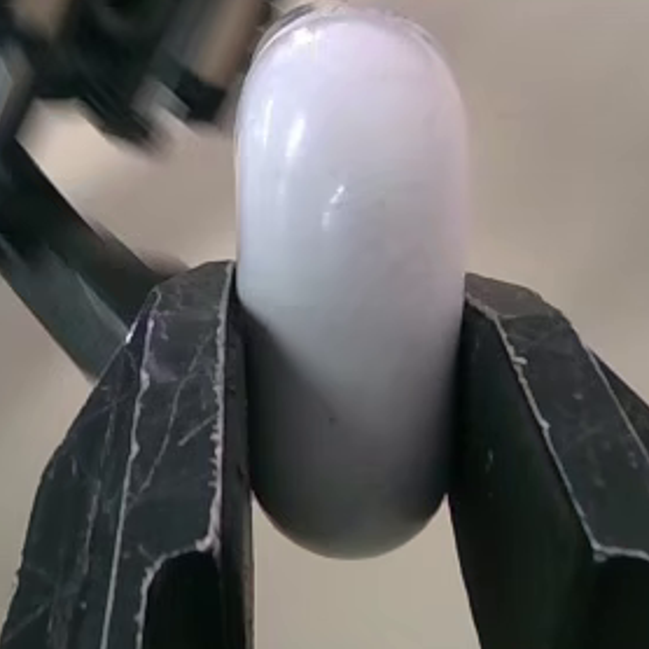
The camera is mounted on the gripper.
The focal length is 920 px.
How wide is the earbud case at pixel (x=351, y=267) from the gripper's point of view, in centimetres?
2.0 cm

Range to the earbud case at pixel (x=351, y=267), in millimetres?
75 mm

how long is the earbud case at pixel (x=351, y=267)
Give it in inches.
1.9 in

